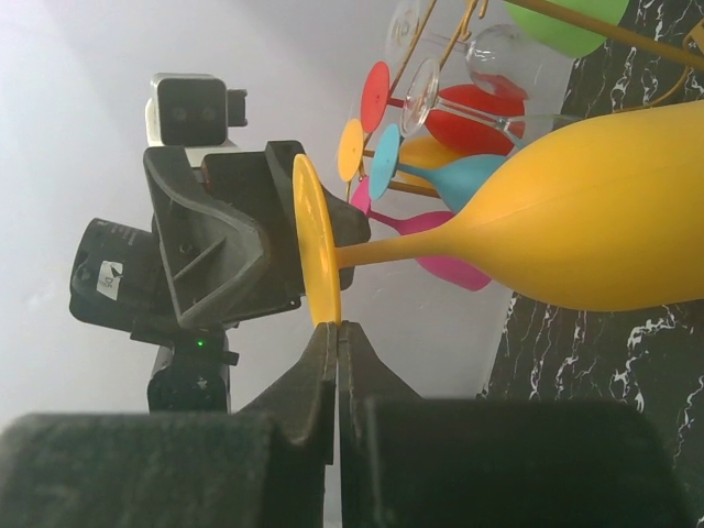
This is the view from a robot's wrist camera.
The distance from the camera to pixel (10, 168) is 63.8 cm.
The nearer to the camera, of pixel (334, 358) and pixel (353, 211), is pixel (334, 358).
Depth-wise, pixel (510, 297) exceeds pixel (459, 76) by 26.0 cm.
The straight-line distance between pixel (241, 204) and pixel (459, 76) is 36.2 cm.
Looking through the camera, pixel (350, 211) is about 21.9 cm away.
